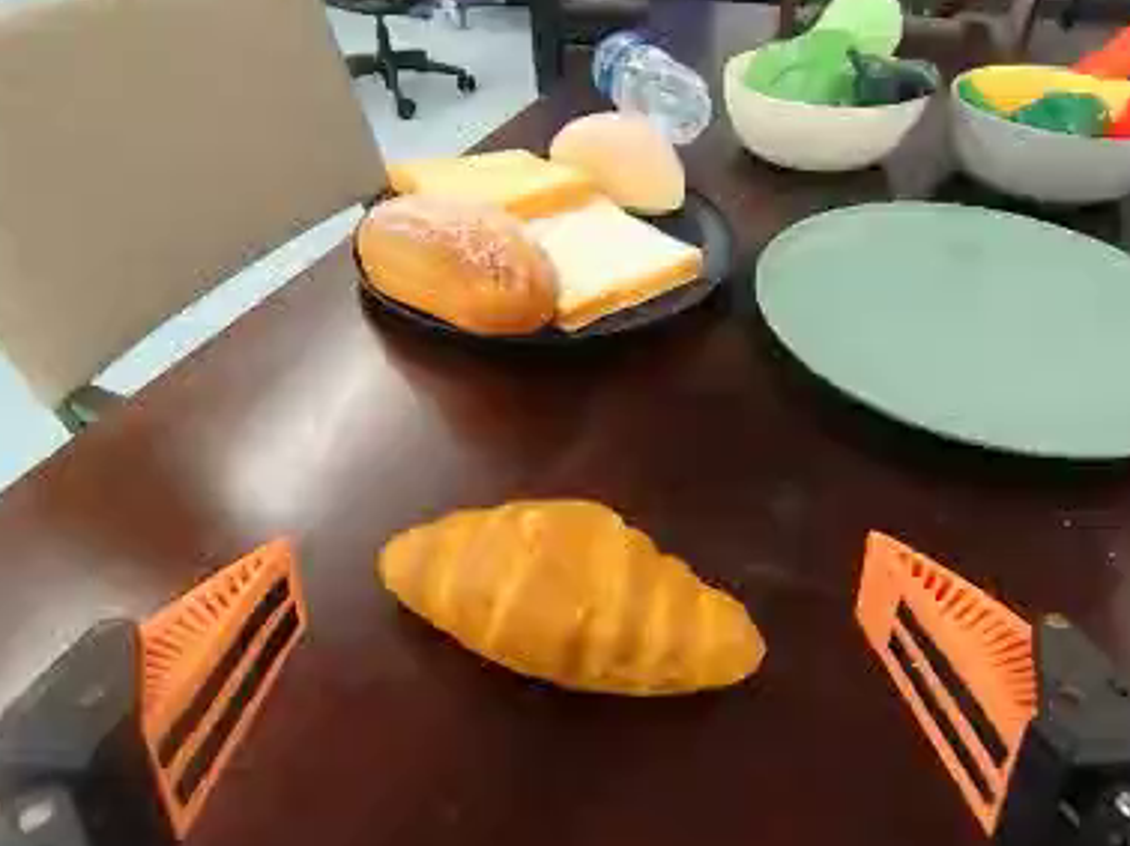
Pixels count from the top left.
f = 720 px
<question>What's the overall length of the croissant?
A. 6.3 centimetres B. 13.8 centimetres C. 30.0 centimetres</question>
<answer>B.</answer>
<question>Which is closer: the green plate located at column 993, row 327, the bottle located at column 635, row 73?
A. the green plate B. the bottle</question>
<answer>A.</answer>
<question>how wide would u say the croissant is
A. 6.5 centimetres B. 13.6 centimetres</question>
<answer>A.</answer>
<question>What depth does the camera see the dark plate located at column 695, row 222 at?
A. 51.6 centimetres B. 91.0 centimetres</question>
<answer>A.</answer>
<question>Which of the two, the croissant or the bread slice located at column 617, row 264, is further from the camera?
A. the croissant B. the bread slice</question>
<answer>B.</answer>
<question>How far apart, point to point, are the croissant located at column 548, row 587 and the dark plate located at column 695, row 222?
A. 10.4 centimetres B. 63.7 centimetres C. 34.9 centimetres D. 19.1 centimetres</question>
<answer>C.</answer>
